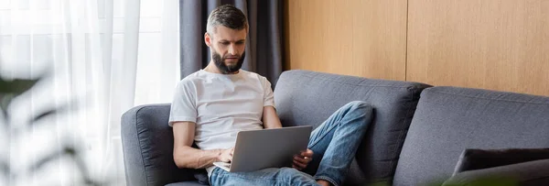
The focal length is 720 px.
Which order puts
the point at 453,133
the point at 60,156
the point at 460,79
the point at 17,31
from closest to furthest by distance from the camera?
the point at 60,156 < the point at 453,133 < the point at 460,79 < the point at 17,31

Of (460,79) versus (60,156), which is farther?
(460,79)

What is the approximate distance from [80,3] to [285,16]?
1.17m

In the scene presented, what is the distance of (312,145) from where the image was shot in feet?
8.67

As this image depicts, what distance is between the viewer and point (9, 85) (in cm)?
29

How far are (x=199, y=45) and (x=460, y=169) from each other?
2365 mm

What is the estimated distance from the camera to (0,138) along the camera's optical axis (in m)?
0.36

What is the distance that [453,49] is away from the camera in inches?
106

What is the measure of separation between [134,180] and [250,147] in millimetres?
566

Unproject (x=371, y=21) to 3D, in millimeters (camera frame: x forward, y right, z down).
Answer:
(3225, 433, -320)

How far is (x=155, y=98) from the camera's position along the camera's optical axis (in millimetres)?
3867

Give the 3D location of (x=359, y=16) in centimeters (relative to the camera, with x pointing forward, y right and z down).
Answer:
(333, 39, -36)

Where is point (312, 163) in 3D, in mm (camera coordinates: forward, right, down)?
(2633, 139, 258)

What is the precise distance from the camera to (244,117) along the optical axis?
283 cm

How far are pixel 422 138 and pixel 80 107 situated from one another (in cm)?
201

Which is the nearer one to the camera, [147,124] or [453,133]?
[453,133]

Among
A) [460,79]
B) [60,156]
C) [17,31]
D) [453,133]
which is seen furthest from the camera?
[17,31]

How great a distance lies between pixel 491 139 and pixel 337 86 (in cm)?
88

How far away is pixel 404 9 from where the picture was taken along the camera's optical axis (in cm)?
296

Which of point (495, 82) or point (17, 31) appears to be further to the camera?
point (17, 31)

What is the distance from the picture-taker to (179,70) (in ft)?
12.7

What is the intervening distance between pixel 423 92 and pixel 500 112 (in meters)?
0.38

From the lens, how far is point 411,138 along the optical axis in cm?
234
